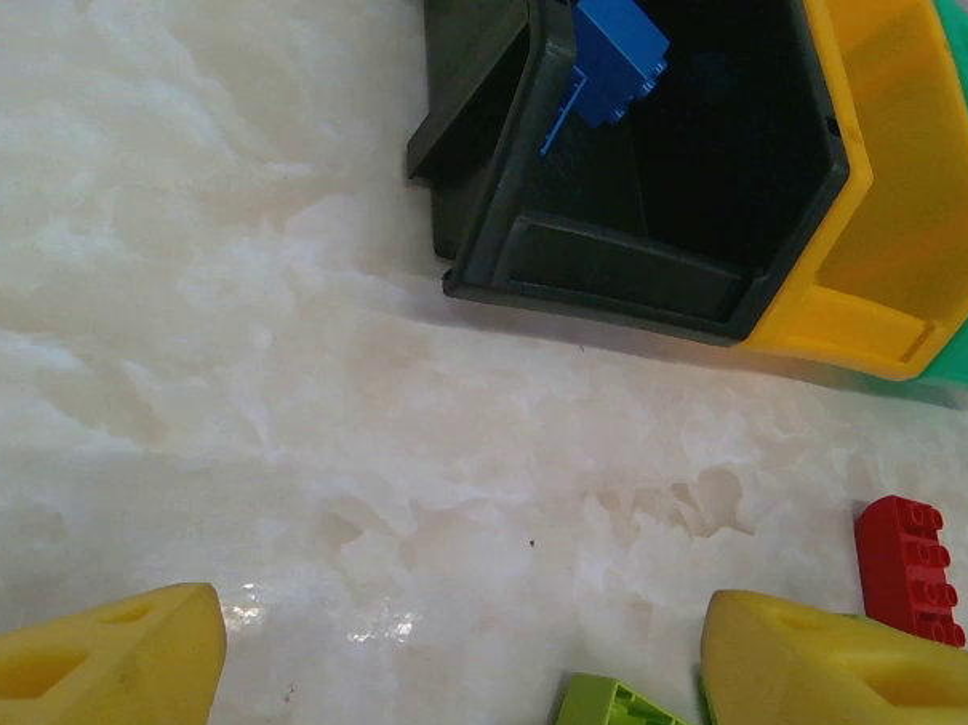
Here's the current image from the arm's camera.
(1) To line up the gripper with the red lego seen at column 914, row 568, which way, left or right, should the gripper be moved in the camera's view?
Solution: Right.
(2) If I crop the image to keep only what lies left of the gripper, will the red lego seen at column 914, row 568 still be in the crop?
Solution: No.
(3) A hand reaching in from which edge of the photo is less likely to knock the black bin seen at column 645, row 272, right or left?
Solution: Left.
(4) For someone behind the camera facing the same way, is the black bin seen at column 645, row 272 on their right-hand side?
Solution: Yes.
